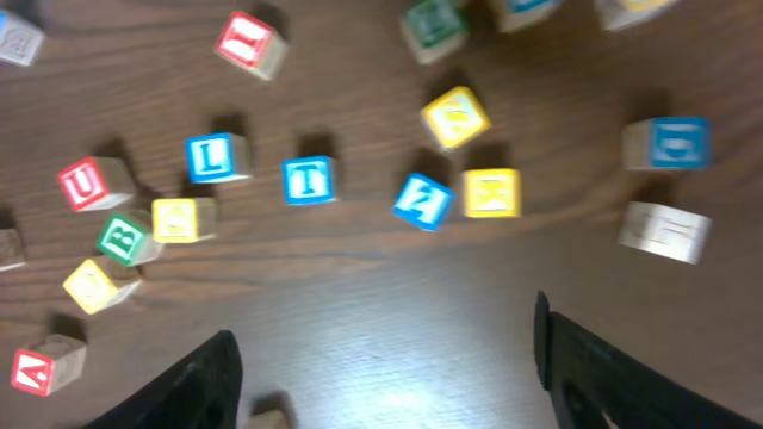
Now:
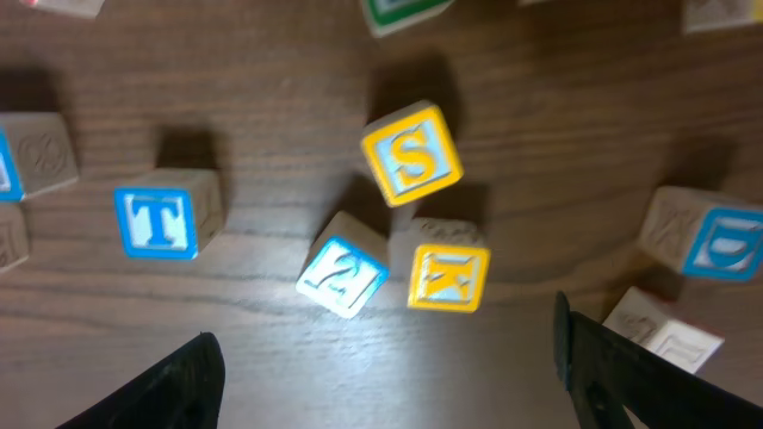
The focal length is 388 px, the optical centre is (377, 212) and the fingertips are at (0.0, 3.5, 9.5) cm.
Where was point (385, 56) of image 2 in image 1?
[429, 75]
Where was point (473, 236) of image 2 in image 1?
[504, 167]
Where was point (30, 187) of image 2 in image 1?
[238, 171]
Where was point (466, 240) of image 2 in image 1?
[499, 167]
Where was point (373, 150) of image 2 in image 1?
[429, 116]
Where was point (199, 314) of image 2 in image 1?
[324, 265]
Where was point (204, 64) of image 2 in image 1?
[325, 96]
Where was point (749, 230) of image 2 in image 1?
[685, 130]
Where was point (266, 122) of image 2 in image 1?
[362, 124]
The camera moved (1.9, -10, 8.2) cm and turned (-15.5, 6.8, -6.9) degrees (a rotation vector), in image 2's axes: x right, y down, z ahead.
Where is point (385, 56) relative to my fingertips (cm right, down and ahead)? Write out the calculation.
In image 1: (429, 75)
Lens distortion: small
With the camera's turn undone = (429, 75) rotated by (15.5, -6.8, 6.9) degrees = (412, -50)
Parallax in y = -50 - 56 = -106 px
Pixels from centre = -50 - 212 = -262 px
Depth = (focal length · move down - pixels from centre · move ahead) / parallax = (388 · (-10) - (-262) · 8.2) / (-106) = (-3880 - (-2148.4)) / (-106) = -1731.6 / (-106) = 16.3 cm
Right of the camera = (x - centre x) · depth / focal length = (385 - 377) · 16.3 / 388 = 0.3 cm
Down from the camera = (y - centre y) · depth / focal length = (56 - 212) · 16.3 / 388 = -6.6 cm
Offset = (right, down, depth) - fingertips = (0.3, -6.6, 16.3) - (0.0, 3.5, 9.5) = (0.3, -10.1, 6.8) cm
Is that point where the fingertips would close? no
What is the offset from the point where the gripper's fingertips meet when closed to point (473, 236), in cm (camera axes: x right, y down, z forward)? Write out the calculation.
In image 1: (504, 167)
Lens distortion: small
With the camera's turn undone = (504, 167) rotated by (15.5, -6.8, 6.9) degrees = (472, 72)
Parallax in y = 72 - 236 = -164 px
Pixels from centre = 72 - 212 = -140 px
Depth = (focal length · move down - pixels from centre · move ahead) / parallax = (388 · (-10) - (-140) · 8.2) / (-164) = (-3880 - (-1148)) / (-164) = -2732 / (-164) = 16.7 cm
Right of the camera = (x - centre x) · depth / focal length = (473 - 377) · 16.7 / 388 = 4.1 cm
Down from the camera = (y - centre y) · depth / focal length = (236 - 212) · 16.7 / 388 = 1.0 cm
Offset = (right, down, depth) - fingertips = (4.1, 1.0, 16.7) - (0.0, 3.5, 9.5) = (4.1, -2.5, 7.2) cm
Is that point where the fingertips would close? no
